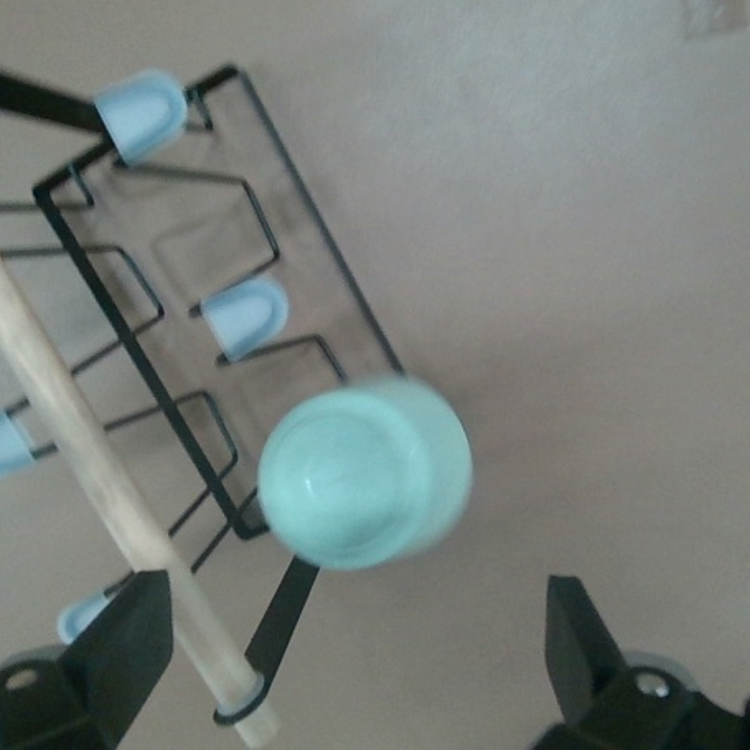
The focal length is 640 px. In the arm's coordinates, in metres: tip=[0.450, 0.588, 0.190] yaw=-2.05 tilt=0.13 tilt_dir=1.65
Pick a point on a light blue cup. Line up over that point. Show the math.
Light blue cup: at (366, 465)
Going straight down, the gripper lands at: (393, 493)
Gap right in the image: about -0.010 m
Gap up in the image: about 0.010 m
Image right, in the arm's axes = (cos(yaw), sin(yaw)) = (cos(-2.05), sin(-2.05)) = (-0.461, -0.887)
Image up, in the arm's axes = (-sin(yaw), cos(yaw)) = (0.887, -0.461)
Move = gap right * image right + gap up * image up = -0.010 * (-0.461, -0.887) + 0.010 * (0.887, -0.461) = (0.013, 0.004) m
New position = tip + move = (0.450, 0.588) + (0.013, 0.004) = (0.463, 0.592) m
Length of the move = sqrt(0.013^2 + 0.004^2) = 0.014 m
Lined up before the move (within 0.02 m)? 0.014 < 0.02, so yes
